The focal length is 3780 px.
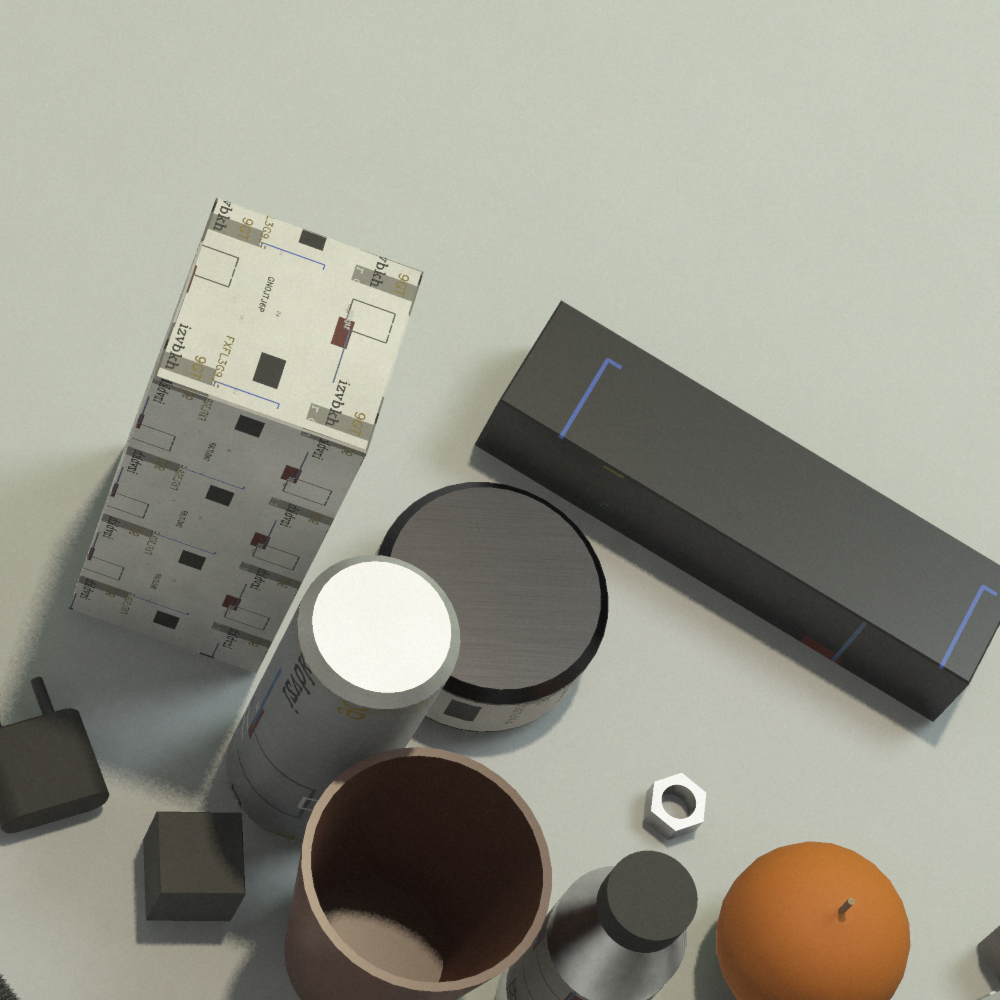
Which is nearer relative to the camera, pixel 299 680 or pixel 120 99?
pixel 299 680

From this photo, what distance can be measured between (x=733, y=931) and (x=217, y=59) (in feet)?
1.282

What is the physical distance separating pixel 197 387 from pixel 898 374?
0.375m

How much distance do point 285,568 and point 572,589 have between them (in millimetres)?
127

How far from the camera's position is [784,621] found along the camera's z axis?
137.8cm

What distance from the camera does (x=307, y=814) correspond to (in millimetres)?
1276

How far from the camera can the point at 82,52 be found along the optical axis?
141.4 centimetres

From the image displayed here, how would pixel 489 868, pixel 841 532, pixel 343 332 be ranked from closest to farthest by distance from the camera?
pixel 343 332
pixel 489 868
pixel 841 532

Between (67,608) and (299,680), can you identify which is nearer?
(299,680)

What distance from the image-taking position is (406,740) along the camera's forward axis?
123.6cm

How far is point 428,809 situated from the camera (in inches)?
49.52

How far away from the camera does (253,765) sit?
1.271 meters

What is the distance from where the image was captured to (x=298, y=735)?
1.227m

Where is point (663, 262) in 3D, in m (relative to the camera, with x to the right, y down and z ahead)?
(0.062, -0.090, 1.439)

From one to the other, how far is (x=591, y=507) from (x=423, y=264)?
11.5 centimetres

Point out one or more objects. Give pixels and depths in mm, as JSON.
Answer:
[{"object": "nut", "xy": [685, 793], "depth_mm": 1342}]

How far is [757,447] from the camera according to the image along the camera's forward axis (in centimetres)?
137.0

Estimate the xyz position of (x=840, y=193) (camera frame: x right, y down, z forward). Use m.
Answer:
(0.133, -0.119, 1.472)
